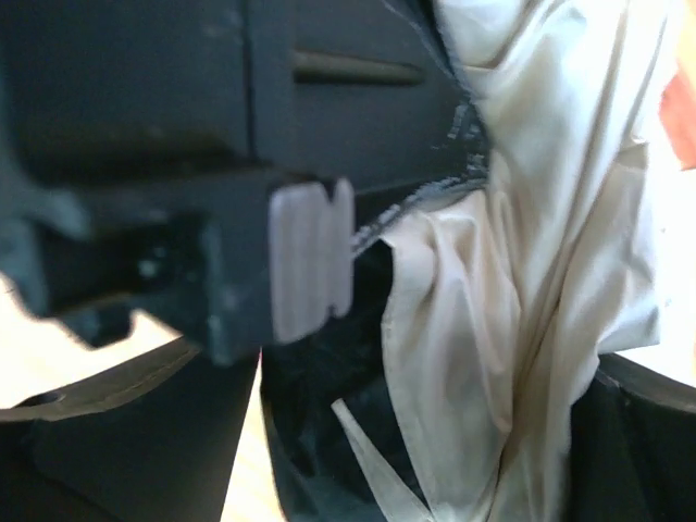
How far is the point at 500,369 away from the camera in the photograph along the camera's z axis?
4.14 inches

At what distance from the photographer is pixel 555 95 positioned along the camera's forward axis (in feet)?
0.338

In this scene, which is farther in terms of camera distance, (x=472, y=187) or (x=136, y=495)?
(x=472, y=187)

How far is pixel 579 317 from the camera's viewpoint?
96mm

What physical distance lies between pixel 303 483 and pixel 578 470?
0.208 feet

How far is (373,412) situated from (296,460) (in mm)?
25

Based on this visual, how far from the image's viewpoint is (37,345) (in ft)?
0.572

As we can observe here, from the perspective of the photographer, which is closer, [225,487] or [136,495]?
[136,495]

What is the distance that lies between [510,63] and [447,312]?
0.198 ft

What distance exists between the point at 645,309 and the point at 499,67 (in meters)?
0.064

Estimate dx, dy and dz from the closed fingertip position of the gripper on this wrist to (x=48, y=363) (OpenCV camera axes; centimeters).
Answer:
(-11.3, 2.0, 2.7)

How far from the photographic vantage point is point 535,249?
104 millimetres

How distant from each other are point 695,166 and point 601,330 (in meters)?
0.094

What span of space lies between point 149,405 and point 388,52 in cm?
7.4

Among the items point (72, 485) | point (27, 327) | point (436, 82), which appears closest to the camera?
point (72, 485)

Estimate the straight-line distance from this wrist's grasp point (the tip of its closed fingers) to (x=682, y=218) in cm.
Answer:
11.4

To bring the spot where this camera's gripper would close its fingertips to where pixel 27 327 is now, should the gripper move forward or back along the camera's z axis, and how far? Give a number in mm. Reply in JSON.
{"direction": "forward", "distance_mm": 23}

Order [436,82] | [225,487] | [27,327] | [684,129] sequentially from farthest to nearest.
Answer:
[27,327]
[684,129]
[225,487]
[436,82]

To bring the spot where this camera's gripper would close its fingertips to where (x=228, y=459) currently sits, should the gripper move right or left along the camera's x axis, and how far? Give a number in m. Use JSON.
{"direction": "left", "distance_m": 0.036}

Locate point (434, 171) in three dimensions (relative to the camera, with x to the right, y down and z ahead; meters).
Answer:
(0.018, -0.019, 0.098)

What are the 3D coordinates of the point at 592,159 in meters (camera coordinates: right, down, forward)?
(0.055, -0.023, 0.101)

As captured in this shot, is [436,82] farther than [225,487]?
No

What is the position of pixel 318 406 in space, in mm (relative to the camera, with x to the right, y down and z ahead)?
(-7, 33, 108)

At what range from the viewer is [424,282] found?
0.098 meters

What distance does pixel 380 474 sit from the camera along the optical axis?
0.109 m

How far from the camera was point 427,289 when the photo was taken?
9.9cm

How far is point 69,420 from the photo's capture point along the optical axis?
2.50 inches
